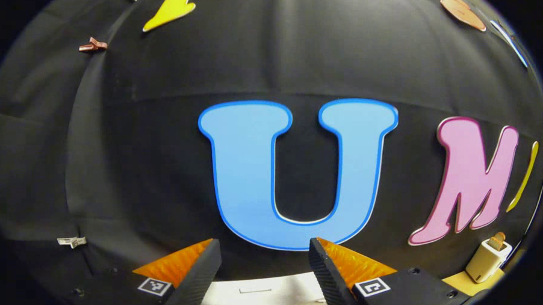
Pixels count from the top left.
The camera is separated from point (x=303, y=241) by 13 inches.
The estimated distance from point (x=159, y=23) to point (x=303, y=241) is 28 inches.
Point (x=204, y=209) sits 14 inches from the camera.
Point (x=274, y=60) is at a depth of 12 inches.
